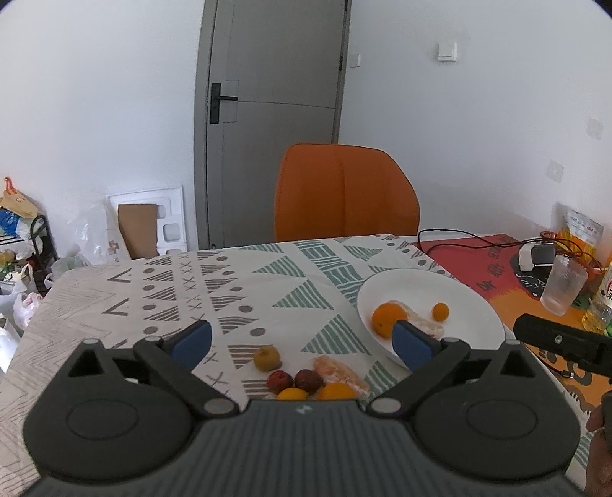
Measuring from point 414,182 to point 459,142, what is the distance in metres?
0.310

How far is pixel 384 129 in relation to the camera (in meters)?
1.293

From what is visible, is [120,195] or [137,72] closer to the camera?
[137,72]

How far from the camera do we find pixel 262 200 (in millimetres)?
1724

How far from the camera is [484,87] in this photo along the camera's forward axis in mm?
720

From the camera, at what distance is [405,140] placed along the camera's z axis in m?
1.172

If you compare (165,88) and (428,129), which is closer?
(428,129)

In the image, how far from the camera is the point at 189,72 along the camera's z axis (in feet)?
3.976

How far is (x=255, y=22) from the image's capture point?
1182 millimetres

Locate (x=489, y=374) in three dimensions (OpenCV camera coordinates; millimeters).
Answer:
(54, 35, 65)

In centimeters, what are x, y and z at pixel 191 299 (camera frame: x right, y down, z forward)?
(-15.1, 6.0, 36.3)

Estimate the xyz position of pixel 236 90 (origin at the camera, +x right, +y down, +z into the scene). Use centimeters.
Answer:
(-36.7, -91.3, 135.4)

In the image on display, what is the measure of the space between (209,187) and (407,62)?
1.258 metres

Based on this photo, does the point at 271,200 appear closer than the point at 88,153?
No

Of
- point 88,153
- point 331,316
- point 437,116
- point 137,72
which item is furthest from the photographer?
point 88,153

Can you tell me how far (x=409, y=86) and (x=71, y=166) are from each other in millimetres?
1816

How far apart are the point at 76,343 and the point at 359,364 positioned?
34.1 cm

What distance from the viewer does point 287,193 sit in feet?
2.276

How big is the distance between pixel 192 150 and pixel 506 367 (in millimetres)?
1634

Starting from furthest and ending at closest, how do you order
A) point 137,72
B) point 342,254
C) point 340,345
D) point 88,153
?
1. point 88,153
2. point 137,72
3. point 342,254
4. point 340,345

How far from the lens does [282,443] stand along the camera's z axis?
0.156ft

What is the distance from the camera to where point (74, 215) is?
127.7cm

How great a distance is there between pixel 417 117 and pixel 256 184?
3.283ft
